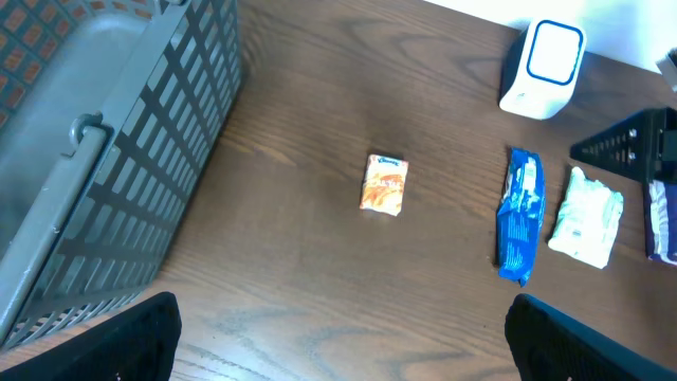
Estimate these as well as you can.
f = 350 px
> Using the camera axes x right, y down, z forward, what are the x, y, z coordinates of the white barcode scanner in centimeters?
(28.8, -18.0, 48.7)
> Report the vector from the camera to the blue packet as three numbers in centimeters, with axes x right, y down, z forward.
(25.4, 1.7, 47.5)
